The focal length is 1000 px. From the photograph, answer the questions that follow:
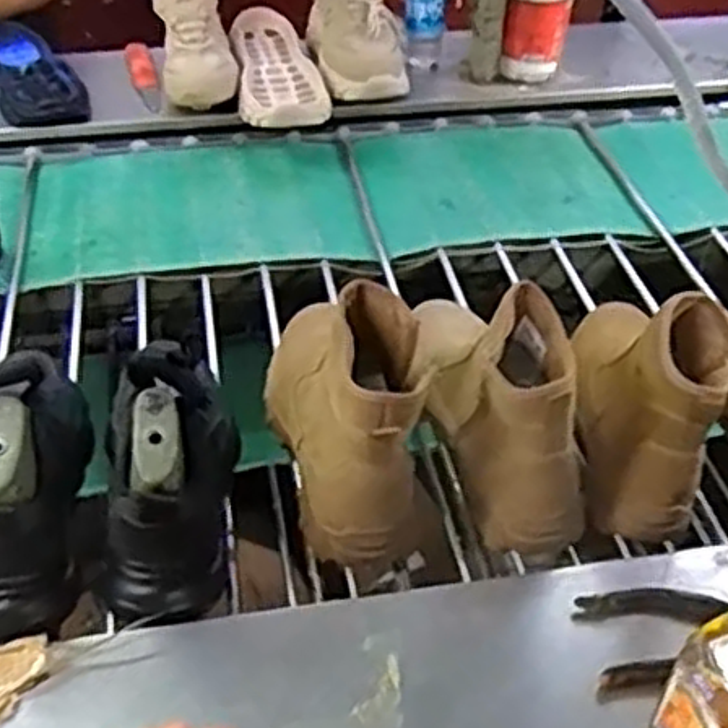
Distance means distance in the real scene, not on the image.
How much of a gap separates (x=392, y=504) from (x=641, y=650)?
22.0 centimetres

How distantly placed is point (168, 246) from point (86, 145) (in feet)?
0.994

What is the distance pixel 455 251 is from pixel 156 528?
63.1 centimetres

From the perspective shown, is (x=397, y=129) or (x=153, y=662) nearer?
(x=153, y=662)

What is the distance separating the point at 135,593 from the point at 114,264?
538 millimetres

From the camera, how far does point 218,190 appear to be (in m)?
1.356

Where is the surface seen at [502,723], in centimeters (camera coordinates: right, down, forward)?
(9.7, 25.2, 69.3)

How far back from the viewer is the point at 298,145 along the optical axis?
1.470 meters

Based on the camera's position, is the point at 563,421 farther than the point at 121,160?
No

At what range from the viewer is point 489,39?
1532 millimetres

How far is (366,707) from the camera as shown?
698 millimetres

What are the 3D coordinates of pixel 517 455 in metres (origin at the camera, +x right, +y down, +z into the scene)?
(0.123, 0.073, 0.794)

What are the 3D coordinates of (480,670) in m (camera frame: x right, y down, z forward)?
(0.085, 0.225, 0.727)

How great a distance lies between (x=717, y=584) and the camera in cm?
79.8

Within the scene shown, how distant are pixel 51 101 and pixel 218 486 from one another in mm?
801

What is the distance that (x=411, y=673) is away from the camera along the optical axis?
0.721 meters

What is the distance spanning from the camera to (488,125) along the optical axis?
153.4cm

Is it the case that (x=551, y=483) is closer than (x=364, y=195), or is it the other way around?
(x=551, y=483)

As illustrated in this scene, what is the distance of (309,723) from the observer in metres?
0.686

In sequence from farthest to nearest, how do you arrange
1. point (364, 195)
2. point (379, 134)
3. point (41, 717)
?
point (379, 134) → point (364, 195) → point (41, 717)

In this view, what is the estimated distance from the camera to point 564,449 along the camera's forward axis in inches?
31.02

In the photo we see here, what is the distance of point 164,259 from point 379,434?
590mm

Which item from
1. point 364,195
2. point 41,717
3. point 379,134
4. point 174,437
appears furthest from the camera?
point 379,134
